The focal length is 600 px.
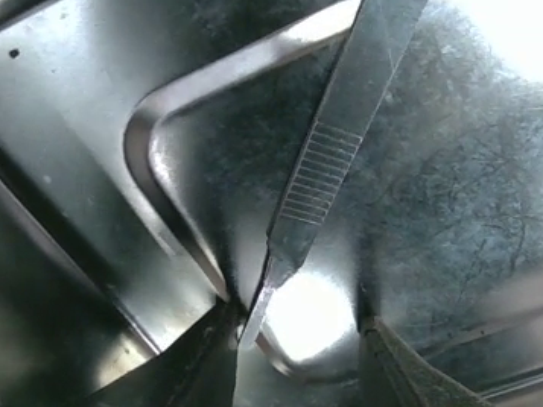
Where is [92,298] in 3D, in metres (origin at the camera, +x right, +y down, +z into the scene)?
(-0.041, 0.022, 0.138)

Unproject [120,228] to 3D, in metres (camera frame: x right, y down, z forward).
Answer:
(-0.033, 0.006, 0.132)

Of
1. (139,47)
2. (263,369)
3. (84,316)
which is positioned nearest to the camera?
(139,47)

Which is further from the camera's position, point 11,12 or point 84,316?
point 84,316

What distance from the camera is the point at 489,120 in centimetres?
11.6

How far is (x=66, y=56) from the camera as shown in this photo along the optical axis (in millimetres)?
109

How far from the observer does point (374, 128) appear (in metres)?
0.12

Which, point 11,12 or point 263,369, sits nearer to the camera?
point 11,12

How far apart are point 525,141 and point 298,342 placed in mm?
74

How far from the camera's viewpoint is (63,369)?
11.9 cm

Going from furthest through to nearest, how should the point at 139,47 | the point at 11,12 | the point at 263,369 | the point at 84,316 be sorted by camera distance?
1. the point at 263,369
2. the point at 84,316
3. the point at 139,47
4. the point at 11,12

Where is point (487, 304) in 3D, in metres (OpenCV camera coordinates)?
(0.054, 0.025, 0.146)

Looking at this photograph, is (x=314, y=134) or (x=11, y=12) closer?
(x=11, y=12)

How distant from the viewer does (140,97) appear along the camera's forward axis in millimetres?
115

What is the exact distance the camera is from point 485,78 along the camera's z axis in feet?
0.37

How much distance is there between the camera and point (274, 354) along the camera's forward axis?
156 millimetres

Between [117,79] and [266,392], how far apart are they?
0.319 feet

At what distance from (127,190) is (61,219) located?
16 mm

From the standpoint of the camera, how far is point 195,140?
121 millimetres

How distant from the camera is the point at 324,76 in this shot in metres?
0.11

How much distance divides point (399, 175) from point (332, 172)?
0.56 inches

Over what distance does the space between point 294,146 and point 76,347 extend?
0.205 ft
